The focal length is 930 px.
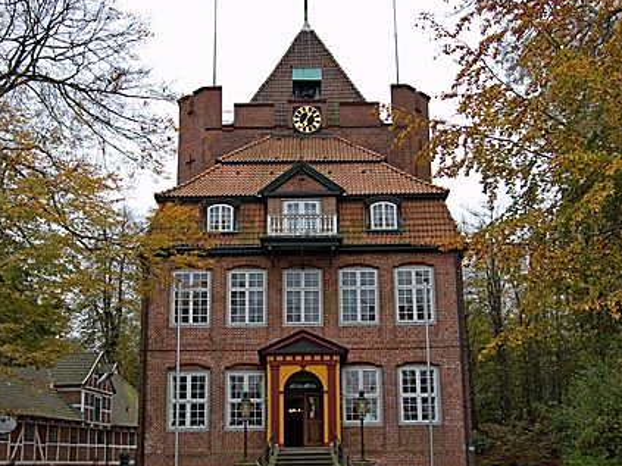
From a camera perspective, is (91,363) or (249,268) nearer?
(249,268)

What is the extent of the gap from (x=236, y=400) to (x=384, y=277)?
5.78m

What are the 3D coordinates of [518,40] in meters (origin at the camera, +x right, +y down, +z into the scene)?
(2.95, -2.74, 13.36)

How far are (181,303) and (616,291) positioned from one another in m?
18.2

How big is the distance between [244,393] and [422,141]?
13.3 metres

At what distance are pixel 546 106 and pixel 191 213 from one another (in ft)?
33.3

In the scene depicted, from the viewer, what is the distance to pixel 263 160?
3104 cm

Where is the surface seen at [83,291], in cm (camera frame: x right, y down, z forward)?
(-478, 123, 1944)

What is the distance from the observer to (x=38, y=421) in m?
37.5

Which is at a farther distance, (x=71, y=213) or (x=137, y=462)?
(x=137, y=462)

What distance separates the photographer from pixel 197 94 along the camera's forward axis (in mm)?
35545

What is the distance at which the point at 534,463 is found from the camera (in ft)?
134

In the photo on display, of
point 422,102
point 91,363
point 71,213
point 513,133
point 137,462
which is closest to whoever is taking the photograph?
point 513,133

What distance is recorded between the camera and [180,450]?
26917mm

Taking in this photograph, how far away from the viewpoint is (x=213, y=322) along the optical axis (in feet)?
91.6

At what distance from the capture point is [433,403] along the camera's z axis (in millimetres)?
27237

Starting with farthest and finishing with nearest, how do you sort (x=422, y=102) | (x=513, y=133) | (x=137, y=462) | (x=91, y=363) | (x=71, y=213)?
(x=91, y=363)
(x=422, y=102)
(x=137, y=462)
(x=71, y=213)
(x=513, y=133)

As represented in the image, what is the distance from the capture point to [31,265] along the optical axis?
20.0 m

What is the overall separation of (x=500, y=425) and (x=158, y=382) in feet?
74.8

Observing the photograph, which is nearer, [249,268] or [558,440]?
[249,268]

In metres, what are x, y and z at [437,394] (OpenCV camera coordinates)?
(3.71, 4.75, 27.28)

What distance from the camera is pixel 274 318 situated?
27.9 m

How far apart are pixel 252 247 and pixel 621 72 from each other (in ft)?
59.7
